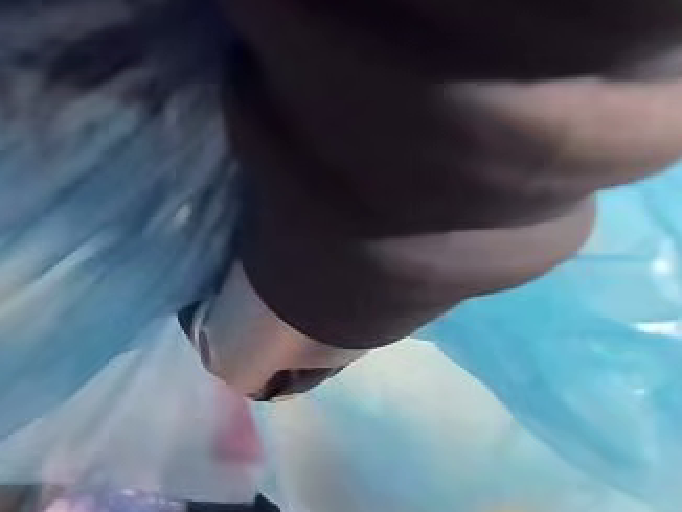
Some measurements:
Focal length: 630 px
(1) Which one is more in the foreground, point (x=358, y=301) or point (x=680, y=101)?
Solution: Point (x=680, y=101) is closest.
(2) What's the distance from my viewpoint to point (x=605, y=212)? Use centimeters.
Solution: 11.5 centimeters from the camera.
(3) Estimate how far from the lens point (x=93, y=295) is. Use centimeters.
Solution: About 8.8 centimeters.
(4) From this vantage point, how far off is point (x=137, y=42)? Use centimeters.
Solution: Point (x=137, y=42) sits about 7.8 centimeters away.
